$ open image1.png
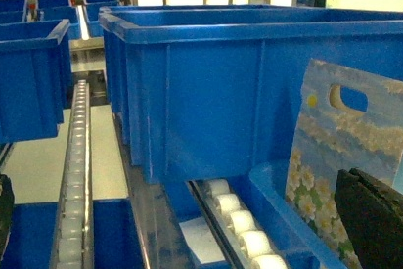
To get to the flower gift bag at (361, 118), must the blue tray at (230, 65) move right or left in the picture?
right
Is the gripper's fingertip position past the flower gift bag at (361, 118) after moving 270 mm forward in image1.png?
yes
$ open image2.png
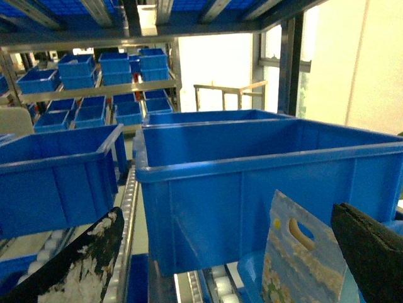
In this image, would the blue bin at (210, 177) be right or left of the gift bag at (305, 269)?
left
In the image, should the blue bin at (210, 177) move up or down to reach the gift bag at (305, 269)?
down
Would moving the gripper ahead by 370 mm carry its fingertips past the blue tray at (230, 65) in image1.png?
yes
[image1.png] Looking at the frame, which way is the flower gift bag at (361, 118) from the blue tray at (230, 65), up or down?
down
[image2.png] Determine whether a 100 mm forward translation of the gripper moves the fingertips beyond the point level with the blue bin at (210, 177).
no
